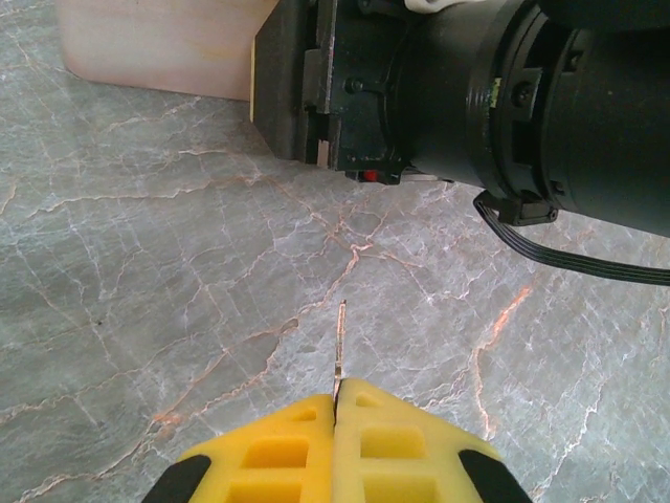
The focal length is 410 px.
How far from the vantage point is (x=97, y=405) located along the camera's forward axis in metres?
0.153

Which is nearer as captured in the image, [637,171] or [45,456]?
[637,171]

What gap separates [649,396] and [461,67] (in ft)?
1.008

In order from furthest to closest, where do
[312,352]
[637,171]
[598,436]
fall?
1. [598,436]
2. [312,352]
3. [637,171]

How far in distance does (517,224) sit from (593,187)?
32 millimetres

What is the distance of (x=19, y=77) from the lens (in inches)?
7.26

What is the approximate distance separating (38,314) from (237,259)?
0.082m

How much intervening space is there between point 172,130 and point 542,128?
0.571ft

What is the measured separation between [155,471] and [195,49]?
188mm

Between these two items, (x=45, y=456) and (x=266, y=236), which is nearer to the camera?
(x=45, y=456)

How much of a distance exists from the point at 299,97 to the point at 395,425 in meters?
0.123

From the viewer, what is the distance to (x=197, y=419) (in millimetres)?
166

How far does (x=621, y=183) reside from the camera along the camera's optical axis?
8.5cm

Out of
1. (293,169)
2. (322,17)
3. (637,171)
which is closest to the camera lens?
(637,171)

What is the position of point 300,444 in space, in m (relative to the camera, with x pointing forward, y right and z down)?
(0.070, -0.005, 0.033)

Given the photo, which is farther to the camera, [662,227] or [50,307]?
[50,307]

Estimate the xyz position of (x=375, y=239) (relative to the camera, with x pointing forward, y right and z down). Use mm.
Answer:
(238, 26, -8)

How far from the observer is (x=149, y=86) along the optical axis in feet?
0.684

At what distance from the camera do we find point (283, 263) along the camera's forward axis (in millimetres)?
207

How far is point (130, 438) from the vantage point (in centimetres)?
15.4

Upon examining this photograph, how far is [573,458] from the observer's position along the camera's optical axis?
0.243 metres

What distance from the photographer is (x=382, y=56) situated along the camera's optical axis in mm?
133

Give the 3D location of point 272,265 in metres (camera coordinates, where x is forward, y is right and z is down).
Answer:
(0.205, -0.028, 0.007)
